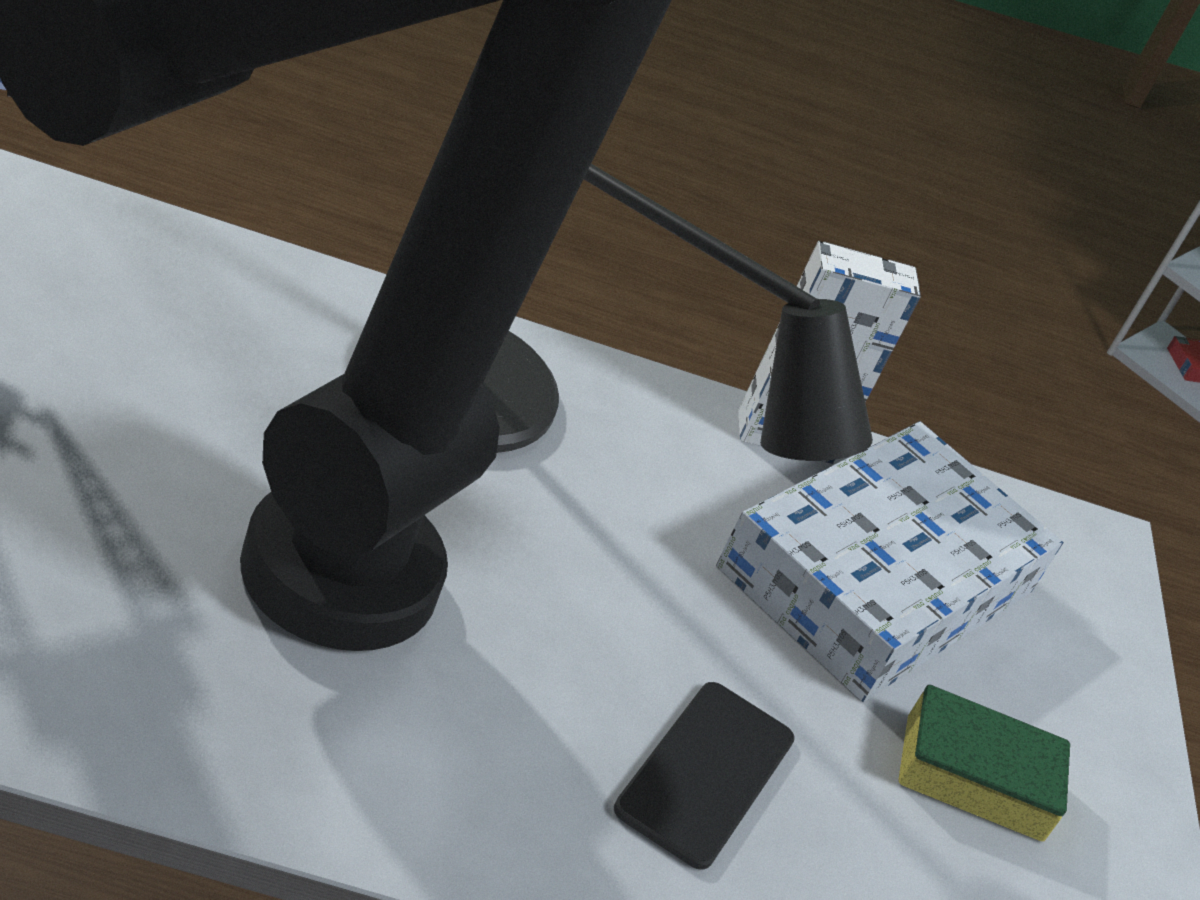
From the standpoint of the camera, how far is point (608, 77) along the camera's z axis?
1032 millimetres

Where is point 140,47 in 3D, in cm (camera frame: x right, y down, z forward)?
(-24.4, -21.3, 105.7)

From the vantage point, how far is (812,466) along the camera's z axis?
159.6 centimetres

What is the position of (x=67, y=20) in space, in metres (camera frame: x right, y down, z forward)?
(-0.282, -0.228, 1.056)

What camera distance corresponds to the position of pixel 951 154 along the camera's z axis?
12.299 ft

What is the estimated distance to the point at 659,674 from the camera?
4.495 ft

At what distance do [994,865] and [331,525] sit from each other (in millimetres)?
499

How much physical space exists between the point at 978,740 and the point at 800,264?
6.564 feet

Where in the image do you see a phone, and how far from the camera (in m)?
(704,775), 1.303 m

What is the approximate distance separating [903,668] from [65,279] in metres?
0.680

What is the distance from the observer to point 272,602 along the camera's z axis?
1284 mm

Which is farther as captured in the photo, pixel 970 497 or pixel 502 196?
pixel 970 497

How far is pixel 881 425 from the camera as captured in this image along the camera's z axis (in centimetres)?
303.6

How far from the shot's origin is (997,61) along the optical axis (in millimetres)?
4109

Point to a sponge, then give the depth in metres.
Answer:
[986, 763], 1.353 metres

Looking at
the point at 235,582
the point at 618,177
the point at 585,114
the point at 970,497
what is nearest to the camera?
the point at 585,114

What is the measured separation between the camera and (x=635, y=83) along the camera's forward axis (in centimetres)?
357.6

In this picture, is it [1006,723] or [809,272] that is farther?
[809,272]

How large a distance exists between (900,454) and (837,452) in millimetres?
299
